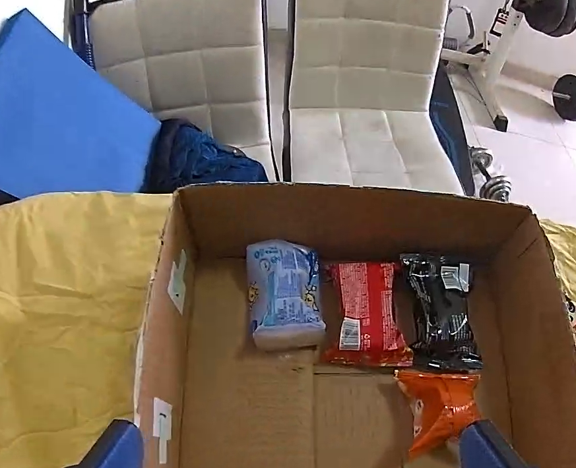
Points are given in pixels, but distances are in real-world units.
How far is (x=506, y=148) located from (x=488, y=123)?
6.82 inches

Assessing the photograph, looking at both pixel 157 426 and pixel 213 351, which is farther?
pixel 213 351

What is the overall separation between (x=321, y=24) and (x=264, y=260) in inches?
29.22

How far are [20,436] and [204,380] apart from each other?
7.74 inches

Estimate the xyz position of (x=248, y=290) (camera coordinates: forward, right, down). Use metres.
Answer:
(0.381, -0.038, 0.053)

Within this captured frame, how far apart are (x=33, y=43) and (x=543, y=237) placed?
2.295ft

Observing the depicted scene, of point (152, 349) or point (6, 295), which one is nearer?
point (152, 349)

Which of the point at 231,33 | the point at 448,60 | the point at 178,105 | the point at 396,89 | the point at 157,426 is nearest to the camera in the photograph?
the point at 157,426

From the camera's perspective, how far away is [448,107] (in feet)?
4.880

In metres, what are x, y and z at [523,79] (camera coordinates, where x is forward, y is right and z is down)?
(2.050, 1.404, -1.013)

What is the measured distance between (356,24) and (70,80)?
64.6 centimetres

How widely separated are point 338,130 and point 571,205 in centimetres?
121.8

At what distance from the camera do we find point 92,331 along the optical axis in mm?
358

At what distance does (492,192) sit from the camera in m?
1.367

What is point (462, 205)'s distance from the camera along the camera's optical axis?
0.332 metres

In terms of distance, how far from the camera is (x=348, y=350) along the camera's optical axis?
0.335 metres

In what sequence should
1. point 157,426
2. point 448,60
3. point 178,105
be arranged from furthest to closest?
point 448,60 → point 178,105 → point 157,426

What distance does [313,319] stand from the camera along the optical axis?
1.064 ft

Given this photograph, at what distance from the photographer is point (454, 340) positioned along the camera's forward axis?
1.087 ft

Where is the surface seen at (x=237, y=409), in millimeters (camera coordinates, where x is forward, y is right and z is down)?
(320, -44, 149)

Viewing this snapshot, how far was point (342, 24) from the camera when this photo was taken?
2.871 feet

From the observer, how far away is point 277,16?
1.789m

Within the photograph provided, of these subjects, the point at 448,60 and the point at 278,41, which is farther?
the point at 448,60
